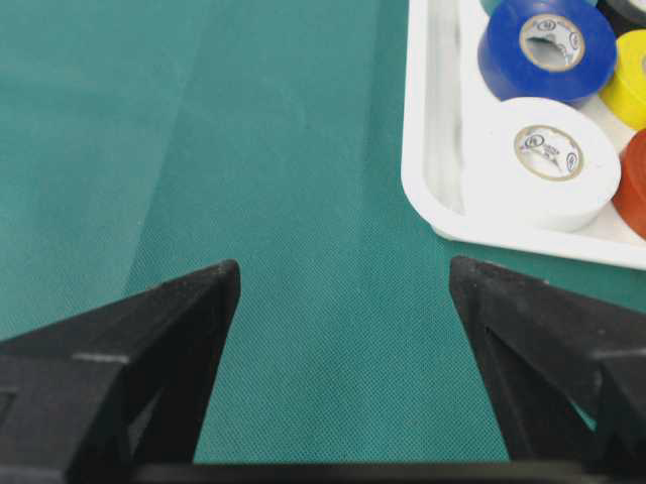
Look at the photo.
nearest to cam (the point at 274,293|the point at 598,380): point at 598,380
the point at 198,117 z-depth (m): 0.35
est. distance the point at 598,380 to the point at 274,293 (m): 0.22
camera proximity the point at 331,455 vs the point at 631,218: point at 331,455
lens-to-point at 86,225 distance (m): 0.30
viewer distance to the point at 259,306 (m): 0.29
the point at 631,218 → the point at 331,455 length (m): 0.20
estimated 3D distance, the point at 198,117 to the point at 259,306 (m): 0.12
